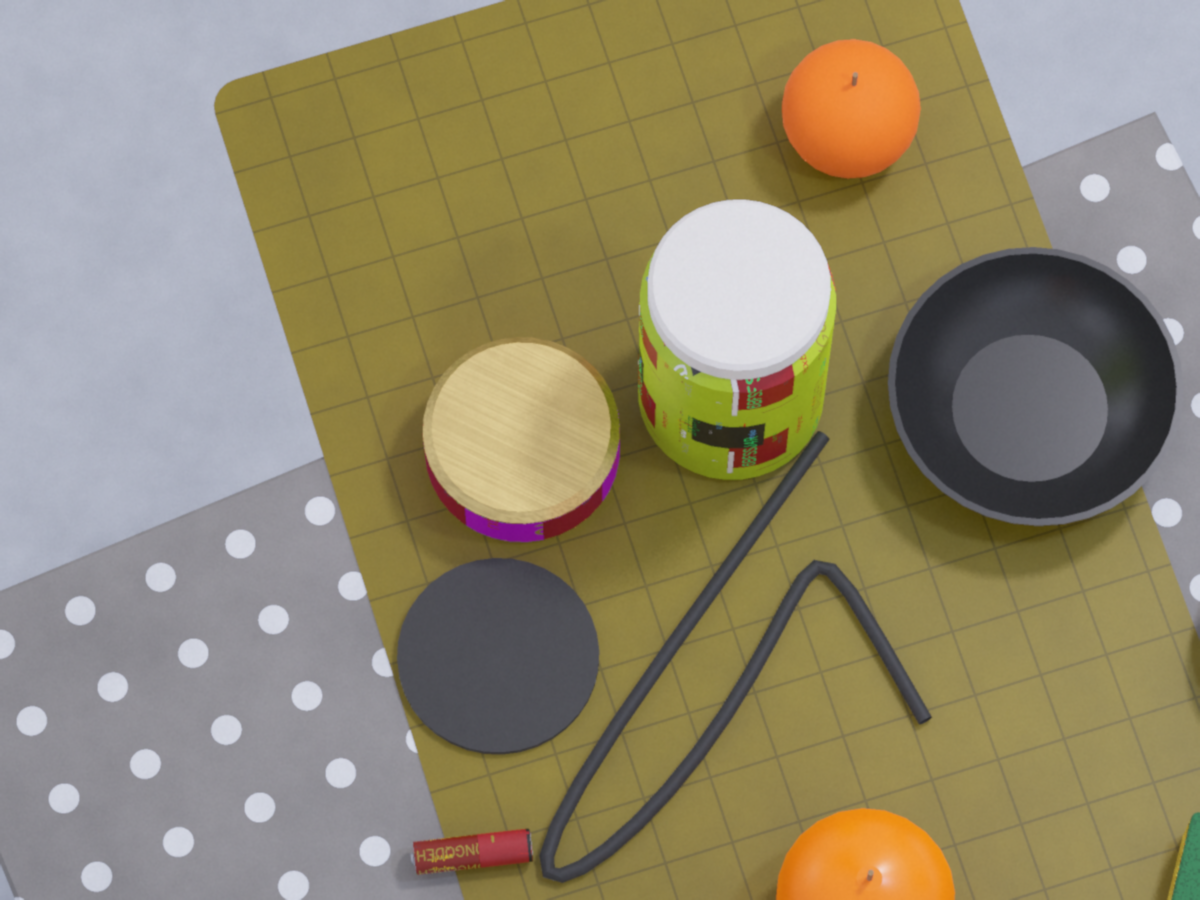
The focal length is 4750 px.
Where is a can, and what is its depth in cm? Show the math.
Location: (521, 439)
Opposite edges: (521, 337), (521, 541)
Apparent size = 541 - 337 = 204 px
Physical size ≈ 8.8 cm
Distance from the camera = focal length · physical size / apparent size = 4750 · 8.8 / 204 = 204.9 cm
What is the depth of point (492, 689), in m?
2.039
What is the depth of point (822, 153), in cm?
208.2
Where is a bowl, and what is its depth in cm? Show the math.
Location: (1035, 386)
Opposite edges: (889, 373), (1182, 399)
Apparent size = √((1182 - 889)² + (399 - 373)²) = 294 px
Physical size ≈ 12.7 cm
Distance from the camera = focal length · physical size / apparent size = 4750 · 12.7 / 294 = 205.2 cm
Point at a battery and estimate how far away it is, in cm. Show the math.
Location: (472, 851)
Opposite edges: (411, 858), (531, 844)
Apparent size = √((531 - 411)² + (858 - 844)²) = 121 px
Physical size ≈ 5.1 cm
Distance from the camera = focal length · physical size / apparent size = 4750 · 5.1 / 121 = 200.2 cm
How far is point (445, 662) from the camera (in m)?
2.043
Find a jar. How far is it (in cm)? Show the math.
Location: (735, 339)
Opposite edges: (639, 338), (831, 341)
Apparent size = √((831 - 639)² + (341 - 338)²) = 192 px
Physical size ≈ 8.0 cm
Distance from the camera = focal length · physical size / apparent size = 4750 · 8.0 / 192 = 197.9 cm
